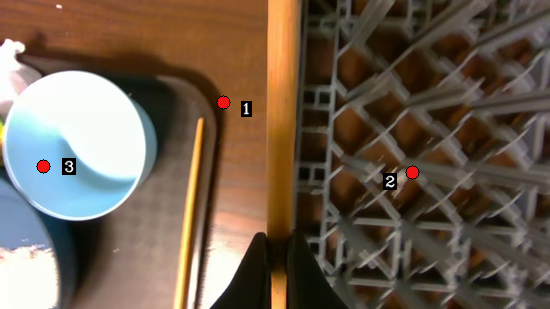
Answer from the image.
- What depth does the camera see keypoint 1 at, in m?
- 0.262 m
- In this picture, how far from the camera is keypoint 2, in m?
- 0.230 m
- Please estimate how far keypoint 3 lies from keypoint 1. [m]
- 0.165 m
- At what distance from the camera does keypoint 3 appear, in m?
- 0.240 m
